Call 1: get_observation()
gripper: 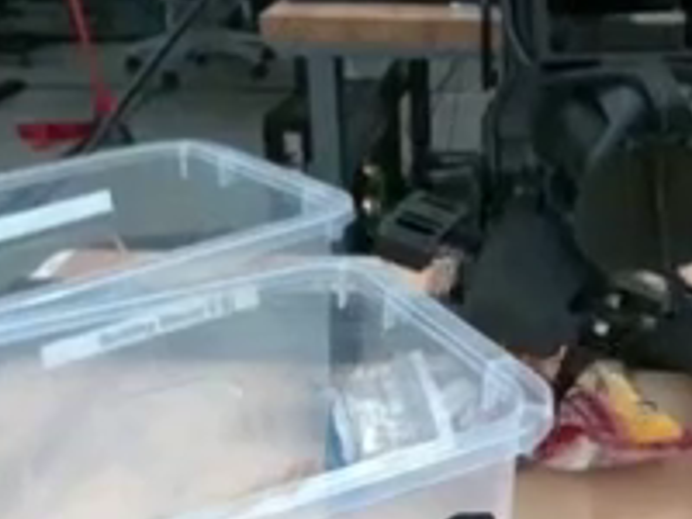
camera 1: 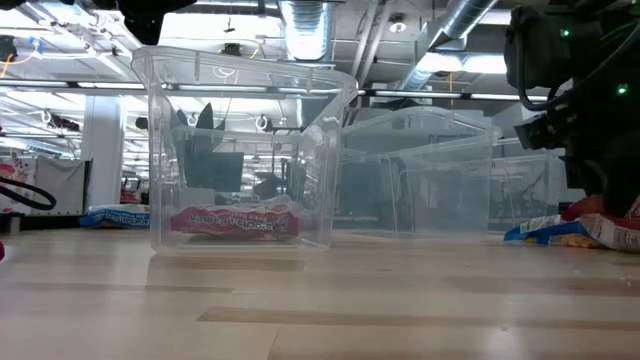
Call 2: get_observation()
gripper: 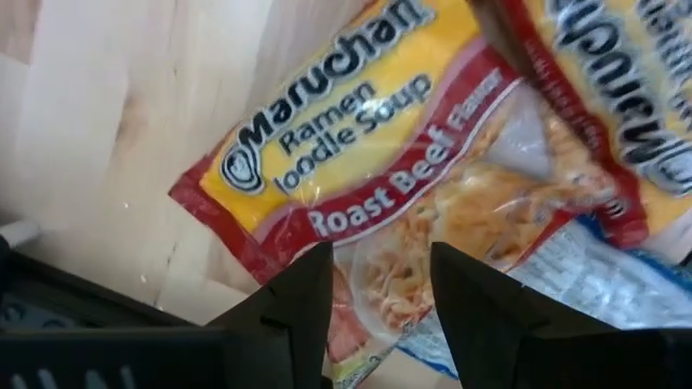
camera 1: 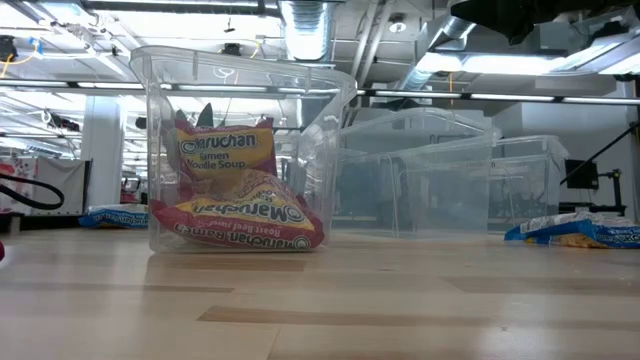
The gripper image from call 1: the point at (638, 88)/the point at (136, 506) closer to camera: The point at (638, 88)
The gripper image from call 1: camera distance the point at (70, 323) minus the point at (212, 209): -18.0 centimetres
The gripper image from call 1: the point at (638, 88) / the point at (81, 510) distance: 32.9 centimetres
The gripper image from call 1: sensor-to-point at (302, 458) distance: 60.1 centimetres
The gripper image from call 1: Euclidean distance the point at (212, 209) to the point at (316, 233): 13.0 centimetres
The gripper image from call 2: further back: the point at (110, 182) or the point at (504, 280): The point at (110, 182)
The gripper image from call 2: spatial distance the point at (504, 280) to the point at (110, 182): 19.2 centimetres
